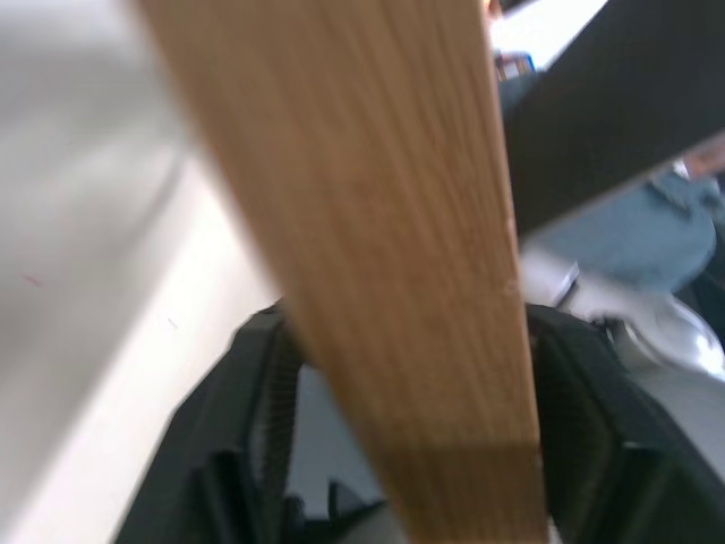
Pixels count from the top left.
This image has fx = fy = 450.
Question: I need to know: is point (x=557, y=349) over 50 mm from the camera?
Answer: yes

Question: Quick one: depth of point (x=78, y=257)? Give it in mm.
Answer: 203

Question: Depth reading at point (x=272, y=155)? Give it in mm.
Answer: 58

